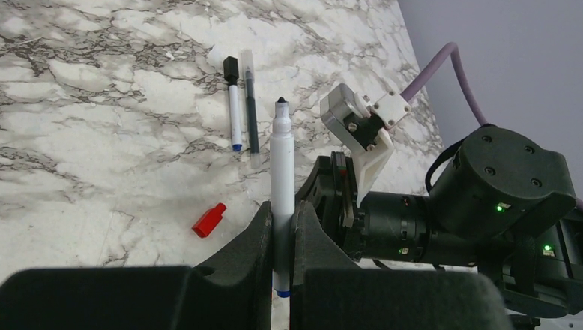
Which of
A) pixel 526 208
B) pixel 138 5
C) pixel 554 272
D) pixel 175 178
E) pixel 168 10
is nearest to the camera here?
pixel 526 208

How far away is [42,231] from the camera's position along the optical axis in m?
0.214

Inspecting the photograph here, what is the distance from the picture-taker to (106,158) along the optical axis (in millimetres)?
253

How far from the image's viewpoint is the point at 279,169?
4.68 inches

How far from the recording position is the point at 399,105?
0.205 meters

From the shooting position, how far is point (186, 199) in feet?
0.942

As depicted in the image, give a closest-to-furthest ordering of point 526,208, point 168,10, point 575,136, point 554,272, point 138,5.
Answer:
point 526,208 → point 554,272 → point 138,5 → point 168,10 → point 575,136

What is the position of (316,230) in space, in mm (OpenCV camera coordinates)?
(8, 21, 104)

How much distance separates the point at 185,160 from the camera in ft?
0.973

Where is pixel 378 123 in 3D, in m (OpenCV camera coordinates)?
(0.056, -0.027, 0.207)

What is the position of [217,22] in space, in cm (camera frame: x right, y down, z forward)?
(-8.3, -16.1, 37.1)

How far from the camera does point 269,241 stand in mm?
96

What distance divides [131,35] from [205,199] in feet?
0.527

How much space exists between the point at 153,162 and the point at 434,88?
0.724m

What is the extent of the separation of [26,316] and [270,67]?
402 mm

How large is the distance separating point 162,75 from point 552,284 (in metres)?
0.360

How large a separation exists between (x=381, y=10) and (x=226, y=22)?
0.474 m

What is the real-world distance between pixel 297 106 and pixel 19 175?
0.958 ft

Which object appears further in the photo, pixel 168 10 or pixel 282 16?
pixel 282 16

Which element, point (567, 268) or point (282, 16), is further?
point (282, 16)

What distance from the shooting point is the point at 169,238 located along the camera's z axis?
0.267 metres

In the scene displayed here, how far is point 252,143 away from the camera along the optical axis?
349 mm
